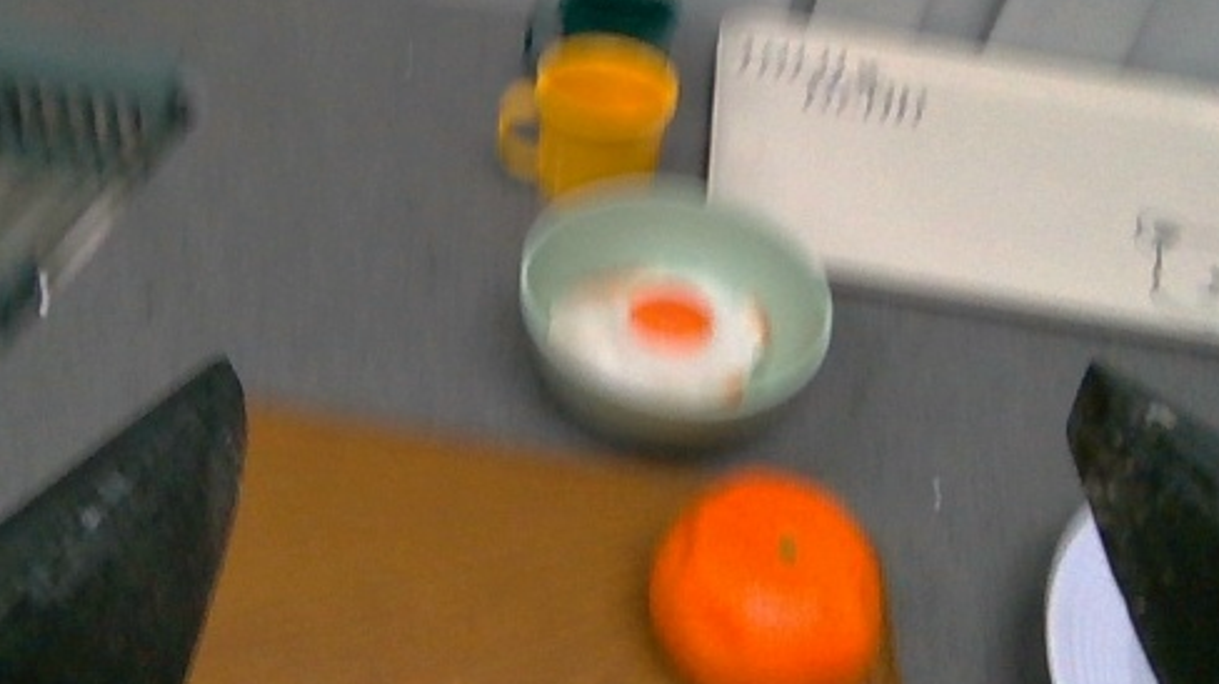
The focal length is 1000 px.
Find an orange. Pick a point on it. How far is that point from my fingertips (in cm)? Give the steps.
Where the fingertips would meet: at (656, 383), depth ≈ 10.2 cm
Orange: at (765, 572), depth ≈ 31.2 cm
Ahead = object depth - fingertip depth = 31.2 - 10.2 = 21.0 cm
Right of the fingertips ≈ 5.6 cm
Down from the fingertips ≈ 9.8 cm
Distance = √(ahead² + right² + down²) = √(21.0² + 5.6² + 9.8²) = 23.8 cm
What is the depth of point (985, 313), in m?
0.521
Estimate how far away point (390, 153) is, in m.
0.587
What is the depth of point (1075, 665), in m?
0.333
